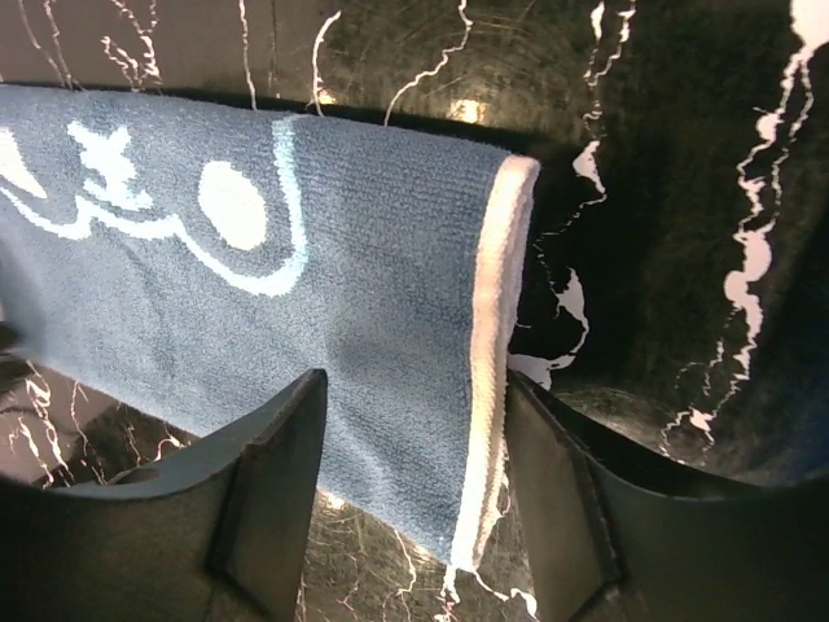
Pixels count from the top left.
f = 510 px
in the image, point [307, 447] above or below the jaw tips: below
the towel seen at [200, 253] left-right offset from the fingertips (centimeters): left 6.9
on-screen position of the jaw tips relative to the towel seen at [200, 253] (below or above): below
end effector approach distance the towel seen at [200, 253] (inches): 1.6
